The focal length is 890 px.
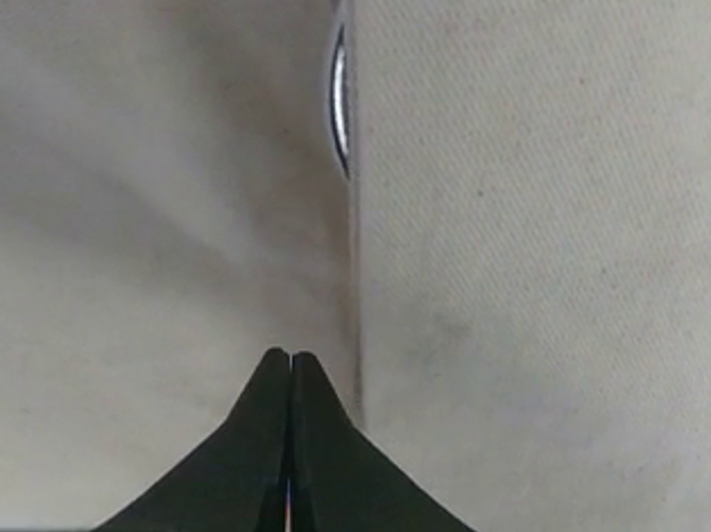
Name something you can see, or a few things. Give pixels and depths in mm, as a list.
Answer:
- wrap (576, 157): 145 mm

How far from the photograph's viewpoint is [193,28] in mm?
137

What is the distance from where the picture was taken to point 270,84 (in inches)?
5.74

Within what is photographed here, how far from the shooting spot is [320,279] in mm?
175

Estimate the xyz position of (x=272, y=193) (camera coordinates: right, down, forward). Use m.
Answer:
(-0.015, -0.013, 0.160)

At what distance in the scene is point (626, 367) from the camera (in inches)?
6.93

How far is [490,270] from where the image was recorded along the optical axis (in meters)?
0.156

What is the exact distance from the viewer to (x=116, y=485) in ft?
0.665

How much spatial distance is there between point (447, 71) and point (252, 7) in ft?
0.106

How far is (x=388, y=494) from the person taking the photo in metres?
0.089

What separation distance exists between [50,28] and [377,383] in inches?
3.29

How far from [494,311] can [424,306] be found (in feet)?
0.045

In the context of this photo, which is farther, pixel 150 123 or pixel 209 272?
pixel 209 272

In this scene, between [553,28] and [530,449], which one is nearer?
[553,28]

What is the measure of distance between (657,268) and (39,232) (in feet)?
0.366

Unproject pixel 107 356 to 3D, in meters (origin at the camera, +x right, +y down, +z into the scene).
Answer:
(-0.050, 0.018, 0.177)

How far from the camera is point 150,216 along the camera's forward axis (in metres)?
0.158

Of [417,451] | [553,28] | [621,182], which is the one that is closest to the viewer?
[553,28]
